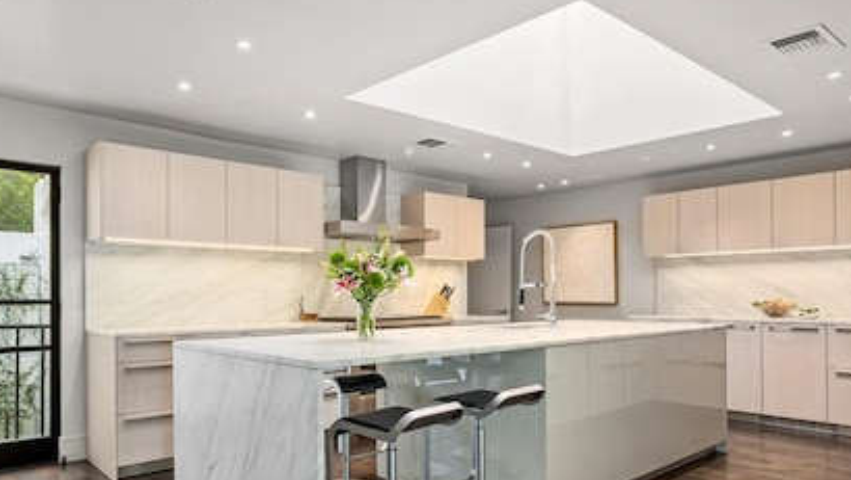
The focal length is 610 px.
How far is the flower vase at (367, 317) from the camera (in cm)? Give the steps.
Edges: (366, 300), (366, 340)
Real size ≈ 17.9 cm
Size in the image = 340 - 300 = 40 px
Distance = focal length * real size / size in the image = 610 * 17.9 / 40 = 273.0 cm
